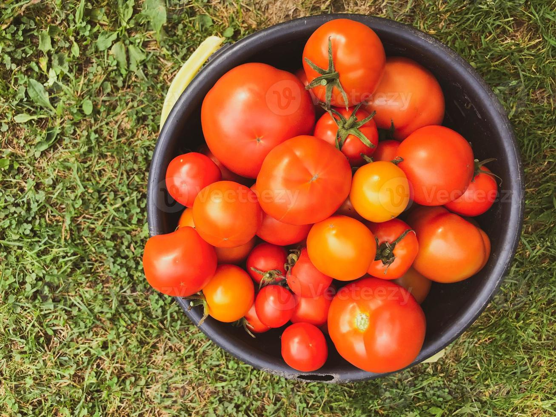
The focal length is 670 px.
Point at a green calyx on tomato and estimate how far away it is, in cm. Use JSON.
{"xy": [327, 78], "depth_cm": 52.7}
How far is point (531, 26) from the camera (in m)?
0.703
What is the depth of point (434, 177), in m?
0.540
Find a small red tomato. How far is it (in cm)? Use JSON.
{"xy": [178, 262], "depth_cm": 55.1}
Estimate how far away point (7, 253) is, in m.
0.738
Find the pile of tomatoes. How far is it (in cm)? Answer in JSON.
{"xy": [326, 202], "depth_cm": 52.8}
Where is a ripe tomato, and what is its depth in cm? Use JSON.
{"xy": [254, 114], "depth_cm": 54.7}
